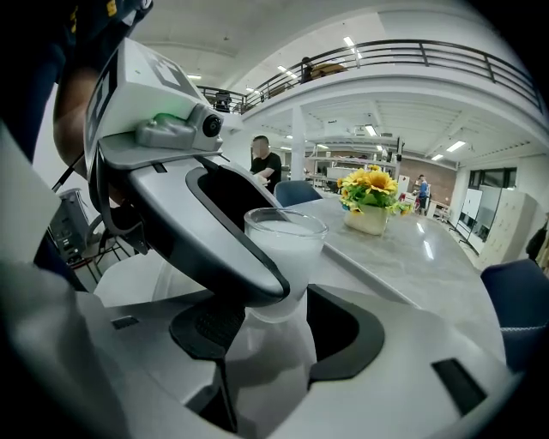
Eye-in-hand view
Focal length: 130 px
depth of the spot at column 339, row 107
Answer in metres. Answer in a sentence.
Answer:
The distance between the camera and the spot at column 339, row 107 comes out to 2.225 m.
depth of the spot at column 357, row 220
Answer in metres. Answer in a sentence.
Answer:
The distance between the camera and the spot at column 357, row 220 comes out to 0.320 m.
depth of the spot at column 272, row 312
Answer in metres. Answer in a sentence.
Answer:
The distance between the camera and the spot at column 272, row 312 comes out to 0.084 m.
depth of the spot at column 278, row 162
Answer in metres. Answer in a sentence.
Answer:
The distance between the camera and the spot at column 278, row 162 comes out to 1.487 m.
